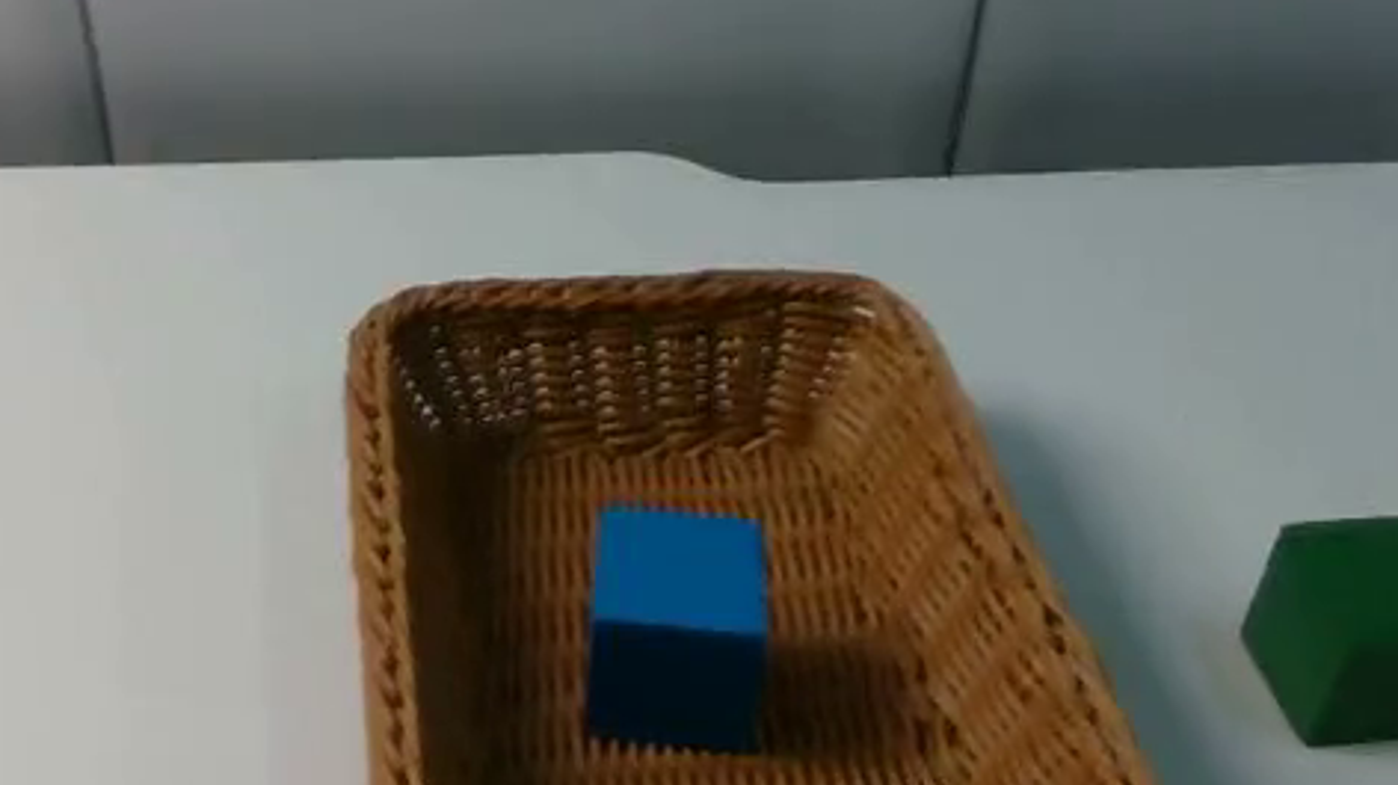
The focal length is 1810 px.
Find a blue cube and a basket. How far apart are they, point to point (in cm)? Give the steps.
Blue cube: at (679, 623), depth ≈ 50.9 cm
Basket: at (416, 691), depth ≈ 48.9 cm
Difference in the image plane ≈ 7.5 cm
Depth difference = 50.9 - 48.9 = 2.0 cm
Total distance = √(difference in the image plane² + depth difference²) = √(7.5² + 2.0²) = 7.8 cm
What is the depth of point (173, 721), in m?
0.563
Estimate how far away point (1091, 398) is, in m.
0.693
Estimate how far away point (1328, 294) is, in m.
0.747
